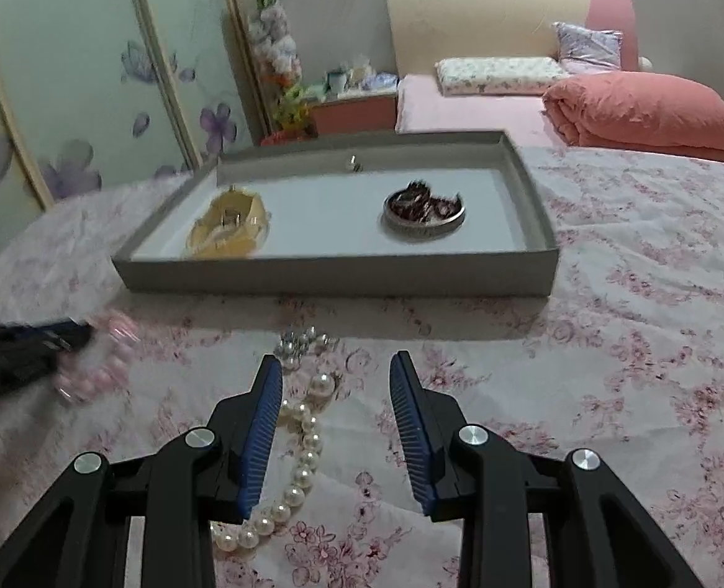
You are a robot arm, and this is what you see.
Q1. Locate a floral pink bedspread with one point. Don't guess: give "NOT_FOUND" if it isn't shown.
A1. [648, 362]

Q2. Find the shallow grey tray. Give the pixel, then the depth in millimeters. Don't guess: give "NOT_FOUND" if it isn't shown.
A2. [338, 275], 228 millimeters

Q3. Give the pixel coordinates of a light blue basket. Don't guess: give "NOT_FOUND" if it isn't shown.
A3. NOT_FOUND

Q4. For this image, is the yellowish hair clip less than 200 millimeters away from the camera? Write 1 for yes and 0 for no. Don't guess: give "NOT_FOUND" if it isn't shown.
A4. 0

